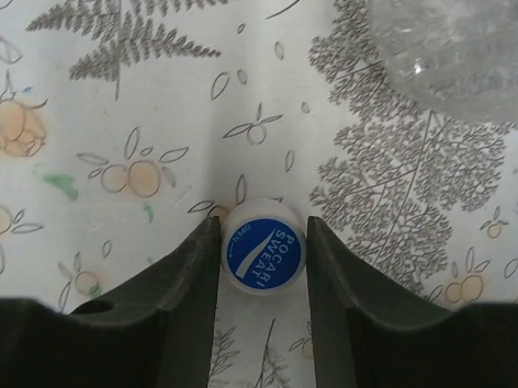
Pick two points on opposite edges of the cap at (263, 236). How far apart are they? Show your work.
Actual size ~ 3.1 cm
Opposite edges: (263, 198), (263, 294)
Size in the image = 294 - 198 = 96 px
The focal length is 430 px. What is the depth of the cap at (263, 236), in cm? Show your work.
Distance from the camera = focal length * actual size / size in the image = 430 * 3.1 / 96 = 13.9 cm
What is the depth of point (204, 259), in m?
0.106
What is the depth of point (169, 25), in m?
0.142
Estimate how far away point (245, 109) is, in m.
0.149
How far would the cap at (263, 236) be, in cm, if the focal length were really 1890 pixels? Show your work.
Distance from the camera = focal length * actual size / size in the image = 1890 * 3.1 / 96 = 61.0 cm
